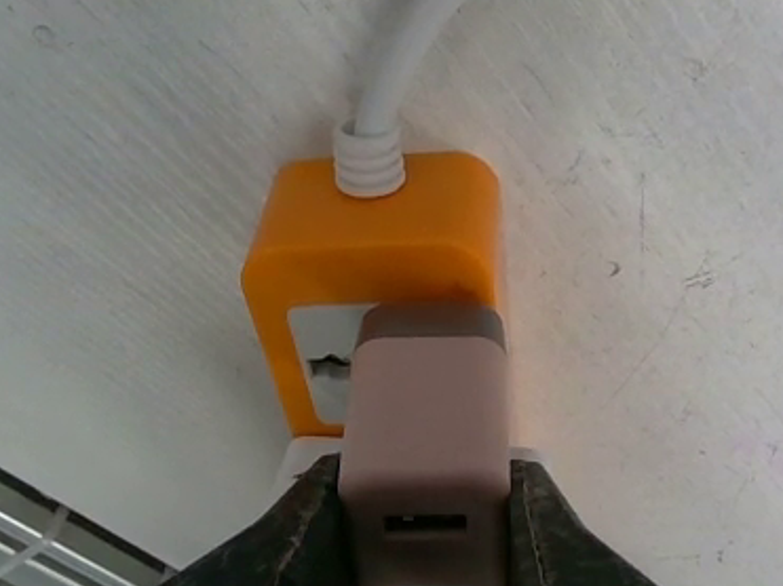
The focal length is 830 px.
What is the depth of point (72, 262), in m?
0.196
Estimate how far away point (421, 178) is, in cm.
16.3
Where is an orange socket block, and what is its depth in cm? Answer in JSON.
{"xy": [418, 245], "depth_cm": 14.7}
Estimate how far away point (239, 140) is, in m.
0.171
